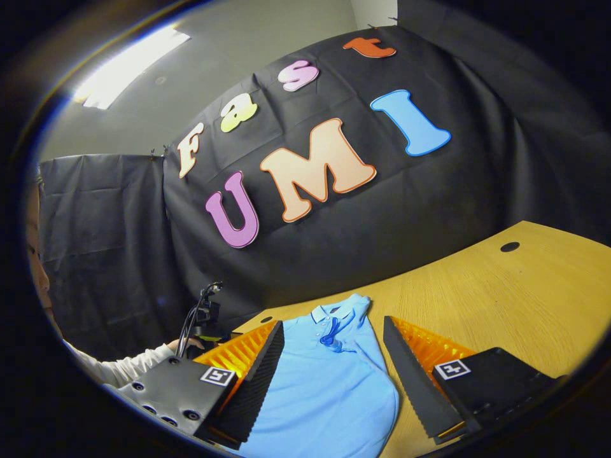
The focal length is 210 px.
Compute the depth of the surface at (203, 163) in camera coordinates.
894mm
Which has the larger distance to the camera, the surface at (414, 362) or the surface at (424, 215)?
the surface at (424, 215)
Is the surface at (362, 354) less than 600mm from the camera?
yes
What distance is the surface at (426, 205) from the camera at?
529mm
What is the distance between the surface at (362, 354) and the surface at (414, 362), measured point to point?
254mm
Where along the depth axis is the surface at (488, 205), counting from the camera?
439mm
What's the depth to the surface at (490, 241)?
419mm
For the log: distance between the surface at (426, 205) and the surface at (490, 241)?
249mm
